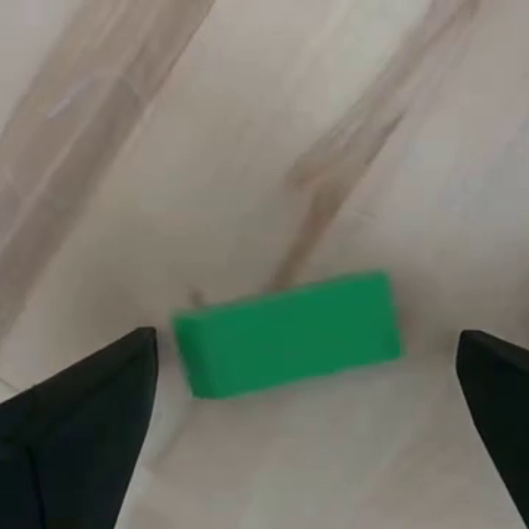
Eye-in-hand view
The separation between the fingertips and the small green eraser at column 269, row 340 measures 11 mm.
